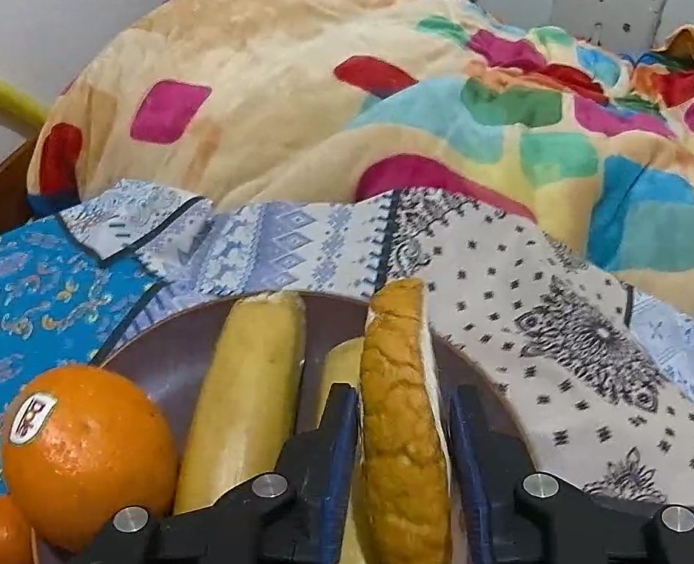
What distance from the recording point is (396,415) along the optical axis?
4.11 inches

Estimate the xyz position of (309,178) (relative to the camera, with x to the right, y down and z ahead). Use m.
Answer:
(-0.031, -0.083, 0.360)

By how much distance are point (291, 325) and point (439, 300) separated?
5.03 inches

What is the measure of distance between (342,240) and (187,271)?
5.32 inches

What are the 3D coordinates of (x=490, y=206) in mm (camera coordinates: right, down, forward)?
(102, -55, 313)

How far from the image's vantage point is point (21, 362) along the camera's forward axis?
20.4cm

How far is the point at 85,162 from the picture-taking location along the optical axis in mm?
518

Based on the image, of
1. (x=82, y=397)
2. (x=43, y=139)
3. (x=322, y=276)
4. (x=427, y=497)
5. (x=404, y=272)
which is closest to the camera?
(x=427, y=497)

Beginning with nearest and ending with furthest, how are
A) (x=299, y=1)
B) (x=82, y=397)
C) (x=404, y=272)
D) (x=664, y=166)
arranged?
1. (x=82, y=397)
2. (x=404, y=272)
3. (x=664, y=166)
4. (x=299, y=1)

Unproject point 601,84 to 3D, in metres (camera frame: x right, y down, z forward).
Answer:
(0.432, -0.351, 0.654)

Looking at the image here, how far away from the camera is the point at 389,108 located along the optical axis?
378 mm

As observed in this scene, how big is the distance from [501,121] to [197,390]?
0.403 m

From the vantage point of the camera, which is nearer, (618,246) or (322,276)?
(322,276)

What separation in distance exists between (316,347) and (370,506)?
4.02 inches

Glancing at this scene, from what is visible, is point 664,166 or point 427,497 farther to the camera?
point 664,166

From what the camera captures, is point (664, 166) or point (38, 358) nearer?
point (38, 358)

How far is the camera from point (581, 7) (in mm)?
1129

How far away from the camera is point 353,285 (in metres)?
0.293

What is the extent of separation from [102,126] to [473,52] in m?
0.544

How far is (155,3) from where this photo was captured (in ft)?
4.565

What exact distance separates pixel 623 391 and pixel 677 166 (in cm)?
34.1

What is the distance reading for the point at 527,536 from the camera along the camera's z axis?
0.065 meters

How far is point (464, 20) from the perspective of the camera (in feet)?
2.252
